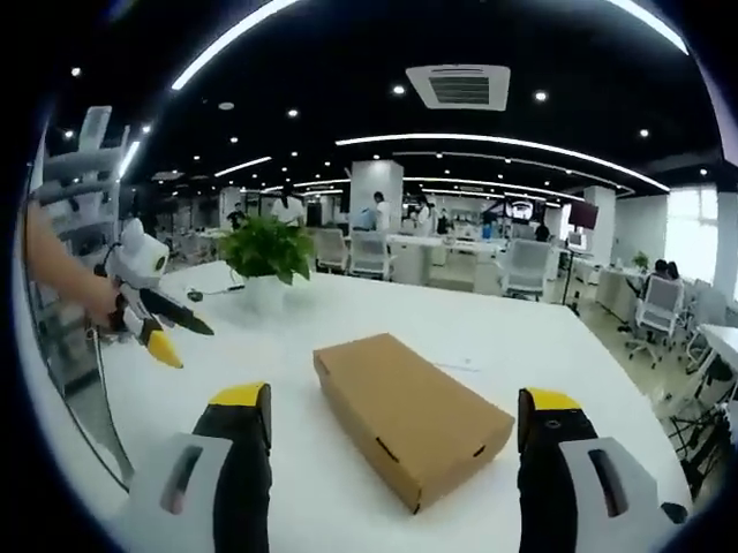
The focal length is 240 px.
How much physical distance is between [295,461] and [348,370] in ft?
0.545

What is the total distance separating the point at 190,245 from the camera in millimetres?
4670

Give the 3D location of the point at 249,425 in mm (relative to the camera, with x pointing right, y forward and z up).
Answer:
(-51, 67, -53)

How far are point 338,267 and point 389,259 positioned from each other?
0.781 meters

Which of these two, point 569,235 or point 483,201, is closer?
point 569,235

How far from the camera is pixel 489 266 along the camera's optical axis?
290.9cm

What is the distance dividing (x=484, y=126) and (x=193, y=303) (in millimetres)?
4041

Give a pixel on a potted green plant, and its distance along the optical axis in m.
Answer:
(269, 249), 0.687 m

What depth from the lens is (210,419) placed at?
6.3 centimetres

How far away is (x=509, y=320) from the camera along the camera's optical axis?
775 millimetres

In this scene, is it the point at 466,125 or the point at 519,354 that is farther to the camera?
the point at 466,125

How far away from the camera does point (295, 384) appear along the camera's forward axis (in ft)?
1.401

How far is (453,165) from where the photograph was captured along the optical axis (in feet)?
17.965

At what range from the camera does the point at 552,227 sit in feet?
16.486

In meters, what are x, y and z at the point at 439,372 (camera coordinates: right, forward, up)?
(0.079, 0.348, -0.140)

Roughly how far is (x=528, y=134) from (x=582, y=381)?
3.919 metres

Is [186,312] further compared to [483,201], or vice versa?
[483,201]

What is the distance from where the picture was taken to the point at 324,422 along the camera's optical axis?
0.340m
